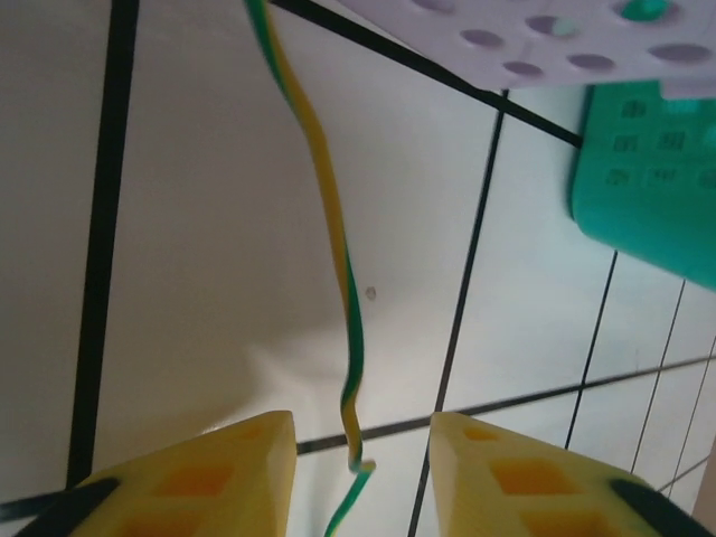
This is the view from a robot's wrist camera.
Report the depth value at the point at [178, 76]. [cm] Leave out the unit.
7.7
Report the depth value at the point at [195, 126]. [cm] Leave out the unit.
8.1
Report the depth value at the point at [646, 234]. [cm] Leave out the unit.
13.6
